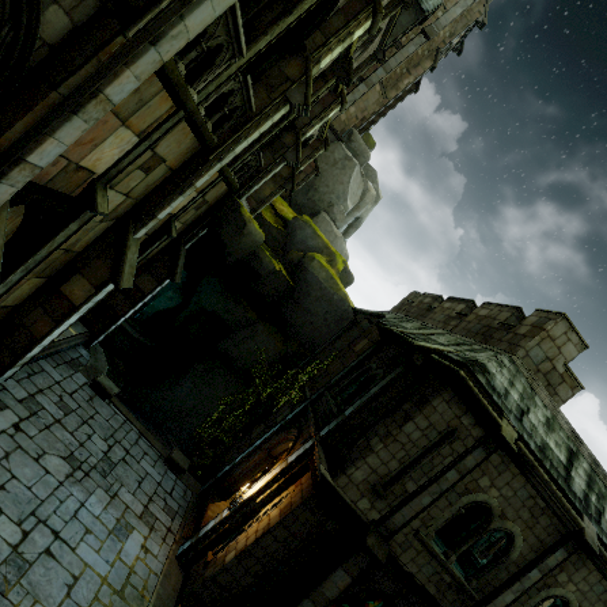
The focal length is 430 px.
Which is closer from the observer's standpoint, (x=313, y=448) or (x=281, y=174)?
(x=313, y=448)

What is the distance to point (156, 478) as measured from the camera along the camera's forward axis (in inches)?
591

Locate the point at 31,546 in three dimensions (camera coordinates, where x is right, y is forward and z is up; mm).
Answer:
(-5907, 9285, -5323)

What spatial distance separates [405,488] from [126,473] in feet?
29.3

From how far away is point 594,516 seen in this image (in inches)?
449

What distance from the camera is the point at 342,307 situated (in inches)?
918

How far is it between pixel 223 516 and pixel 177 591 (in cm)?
223

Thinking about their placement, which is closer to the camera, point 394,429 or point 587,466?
point 394,429

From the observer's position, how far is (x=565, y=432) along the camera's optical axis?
12.0 meters

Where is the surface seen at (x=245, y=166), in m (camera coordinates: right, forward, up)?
(-2.08, 16.39, 4.92)

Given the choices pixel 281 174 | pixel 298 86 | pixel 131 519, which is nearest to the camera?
pixel 298 86

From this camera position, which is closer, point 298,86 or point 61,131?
point 61,131

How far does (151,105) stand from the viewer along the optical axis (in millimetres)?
8126

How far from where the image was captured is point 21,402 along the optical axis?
12.4m

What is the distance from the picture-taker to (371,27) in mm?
12179

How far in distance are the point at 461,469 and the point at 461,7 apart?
3425 cm

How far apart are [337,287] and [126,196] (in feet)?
47.6

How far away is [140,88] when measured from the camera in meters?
7.47

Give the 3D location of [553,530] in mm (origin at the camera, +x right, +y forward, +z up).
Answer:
(6744, 10979, -6117)

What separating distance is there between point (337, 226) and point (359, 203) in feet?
18.9

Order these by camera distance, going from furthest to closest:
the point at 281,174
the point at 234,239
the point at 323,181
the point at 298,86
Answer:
the point at 323,181 → the point at 281,174 → the point at 234,239 → the point at 298,86

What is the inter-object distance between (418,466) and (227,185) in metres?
11.9

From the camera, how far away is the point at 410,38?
32637mm
